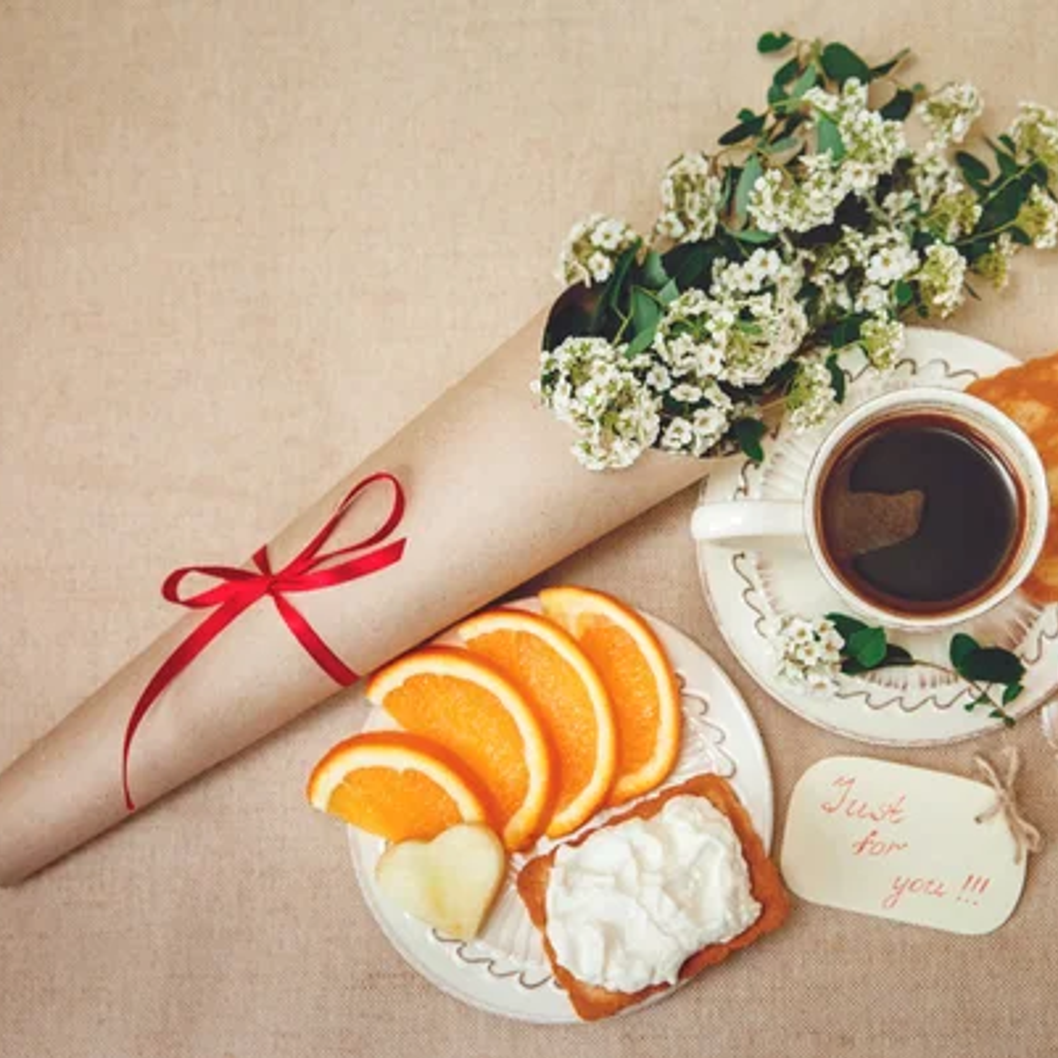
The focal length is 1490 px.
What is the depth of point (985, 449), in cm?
48.9
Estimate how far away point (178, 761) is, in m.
0.52
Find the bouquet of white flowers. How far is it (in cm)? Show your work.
Pixel: (792, 257)
Edge pixels: (550, 404), (1046, 109)
Apparent span = sqrt((1046 - 550)^2 + (404 - 109)^2) = 577 px
True span ≈ 18.9 cm
Depth = focal length * true span / apparent span = 1490 * 18.9 / 577 = 48.8 cm
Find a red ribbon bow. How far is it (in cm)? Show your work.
Pixel: (273, 587)
Edge pixels: (120, 758), (404, 502)
Apparent span = sqrt((404 - 120)^2 + (758 - 502)^2) = 382 px
True span ≈ 13.2 cm
Depth = focal length * true span / apparent span = 1490 * 13.2 / 382 = 51.5 cm
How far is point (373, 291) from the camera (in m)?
0.56
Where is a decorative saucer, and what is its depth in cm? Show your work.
Pixel: (507, 927)
Edge pixels: (428, 980), (740, 700)
Apparent span = sqrt((740 - 428)^2 + (980 - 700)^2) = 419 px
True span ≈ 14.4 cm
Depth = focal length * true span / apparent span = 1490 * 14.4 / 419 = 51.2 cm
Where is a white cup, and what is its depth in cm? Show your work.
Pixel: (848, 434)
Edge pixels: (692, 529), (1046, 481)
Apparent span = sqrt((1046 - 692)^2 + (529 - 481)^2) = 357 px
True span ≈ 11.4 cm
Depth = focal length * true span / apparent span = 1490 * 11.4 / 357 = 47.6 cm
